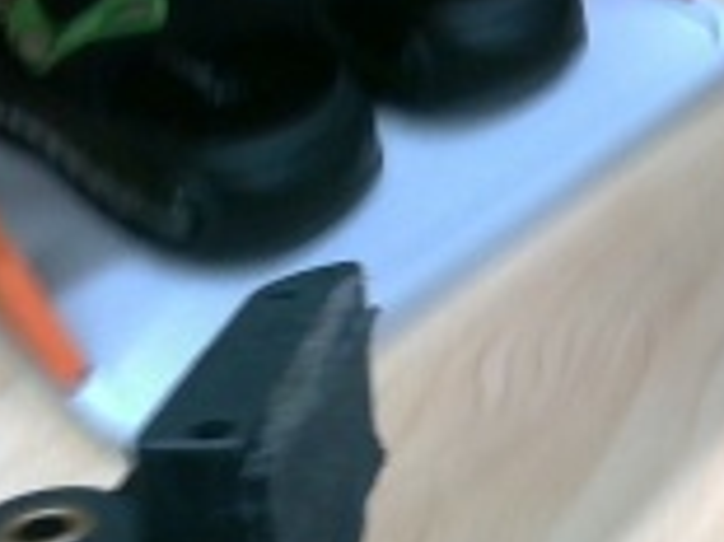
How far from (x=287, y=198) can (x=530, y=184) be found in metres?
0.070

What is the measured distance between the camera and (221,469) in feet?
0.254

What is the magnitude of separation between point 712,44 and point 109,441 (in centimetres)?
22.0

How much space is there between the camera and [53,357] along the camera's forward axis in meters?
0.240

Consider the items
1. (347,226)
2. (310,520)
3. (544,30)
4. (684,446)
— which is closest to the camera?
(310,520)

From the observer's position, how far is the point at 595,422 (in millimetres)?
241

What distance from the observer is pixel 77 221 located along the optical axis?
0.929 feet

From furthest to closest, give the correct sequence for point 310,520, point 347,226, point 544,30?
point 544,30 → point 347,226 → point 310,520

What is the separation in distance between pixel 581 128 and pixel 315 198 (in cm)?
8.7

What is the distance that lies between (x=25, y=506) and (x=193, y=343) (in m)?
0.174

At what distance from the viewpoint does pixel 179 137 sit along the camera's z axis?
0.260 metres

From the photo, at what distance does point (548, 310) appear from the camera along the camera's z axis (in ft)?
0.874

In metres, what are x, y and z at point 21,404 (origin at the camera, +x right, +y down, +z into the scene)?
(-0.078, 0.032, 0.256)

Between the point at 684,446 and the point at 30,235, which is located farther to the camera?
the point at 30,235

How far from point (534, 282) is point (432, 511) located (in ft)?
0.248

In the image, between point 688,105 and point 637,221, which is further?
point 688,105

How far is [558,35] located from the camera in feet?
0.996

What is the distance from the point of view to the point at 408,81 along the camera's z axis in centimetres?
30.1

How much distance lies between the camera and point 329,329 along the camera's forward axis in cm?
10.0

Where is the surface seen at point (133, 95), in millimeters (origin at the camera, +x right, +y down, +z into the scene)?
(-54, -42, 271)

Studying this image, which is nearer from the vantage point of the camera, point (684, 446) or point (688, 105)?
point (684, 446)

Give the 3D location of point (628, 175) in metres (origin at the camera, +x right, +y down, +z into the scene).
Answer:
(0.080, -0.029, 0.301)
